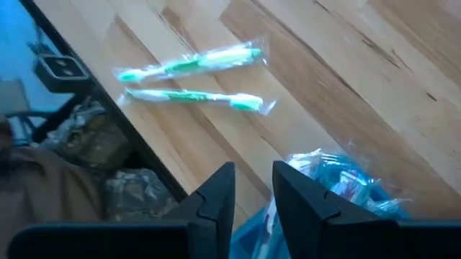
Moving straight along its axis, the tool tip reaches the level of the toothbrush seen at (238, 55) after 0.163 m.
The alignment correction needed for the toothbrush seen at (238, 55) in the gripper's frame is 0.008 m left and 0.043 m up.
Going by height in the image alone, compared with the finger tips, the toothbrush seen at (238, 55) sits higher.
